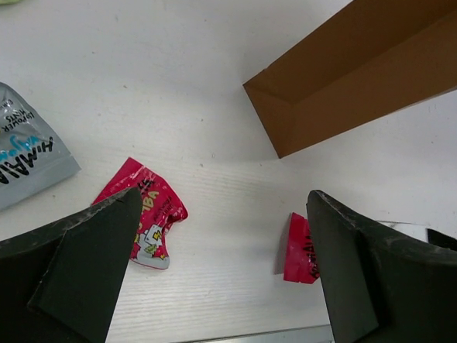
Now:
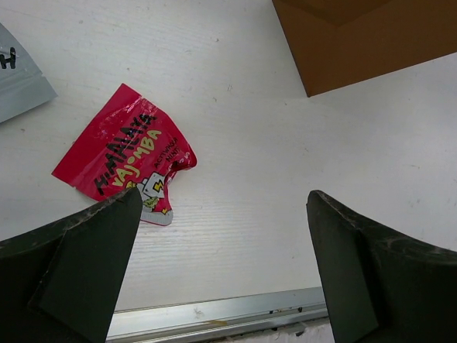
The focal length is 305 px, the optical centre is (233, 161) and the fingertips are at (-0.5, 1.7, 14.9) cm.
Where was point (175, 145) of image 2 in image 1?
[170, 202]
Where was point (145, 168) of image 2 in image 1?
[146, 221]
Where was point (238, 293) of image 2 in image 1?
[230, 333]
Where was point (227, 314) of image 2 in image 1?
out of view
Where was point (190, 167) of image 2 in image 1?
[182, 219]
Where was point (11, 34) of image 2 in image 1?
[50, 127]
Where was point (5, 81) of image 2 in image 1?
[44, 161]
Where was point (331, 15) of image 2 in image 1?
[286, 97]
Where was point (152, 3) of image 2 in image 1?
[151, 97]
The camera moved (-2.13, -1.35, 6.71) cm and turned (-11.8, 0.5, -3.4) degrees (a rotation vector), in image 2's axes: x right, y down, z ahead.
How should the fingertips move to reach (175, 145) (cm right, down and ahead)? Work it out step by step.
Match in image 1: (170, 202)
Lens distortion: small
Without the rotation = (170, 202) rotated by (11.8, -0.5, 3.4) degrees = (167, 135)
Shift in y = 135 − 145 = -10 px
Pixels from centre = 135 − 161 = -26 px
Depth = (focal length × move down − pixels from centre × move ahead) ÷ shift = (305 × (-1.35) − (-26) × 6.71) ÷ (-10) = (-411.75 − (-174.46)) ÷ (-10) = -237.29 ÷ (-10) = 23.7 cm
Right of the camera = (x − centre x) × depth ÷ focal length = (175 − 233) × 23.7 ÷ 305 = -4.5 cm
Down from the camera = (y − centre y) × depth ÷ focal length = (145 − 161) × 23.7 ÷ 305 = -1.2 cm
Offset = (right, down, depth) − fingertips = (-4.5, -1.2, 23.7) − (-0.5, 1.7, 14.9) = (-4.0, -2.9, 8.8) cm
If I closed now, would that point be between the fingertips? no
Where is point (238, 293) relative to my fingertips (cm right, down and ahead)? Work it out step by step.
Match in image 1: (230, 333)
Lens distortion: small
Without the rotation = (230, 333) rotated by (11.8, -0.5, 3.4) degrees = (220, 257)
Shift in y = 257 − 293 = -36 px
Pixels from centre = 257 − 161 = 96 px
Depth = (focal length × move down − pixels from centre × move ahead) ÷ shift = (305 × (-1.35) − 96 × 6.71) ÷ (-36) = (-411.75 − 644.16) ÷ (-36) = -1055.91 ÷ (-36) = 29.3 cm
Right of the camera = (x − centre x) × depth ÷ focal length = (238 − 233) × 29.3 ÷ 305 = 0.5 cm
Down from the camera = (y − centre y) × depth ÷ focal length = (293 − 161) × 29.3 ÷ 305 = 12.7 cm
Offset = (right, down, depth) − fingertips = (0.5, 12.7, 29.3) − (-0.5, 1.7, 14.9) = (1.0, 11.0, 14.4) cm
If I closed now, would that point be between the fingertips? no
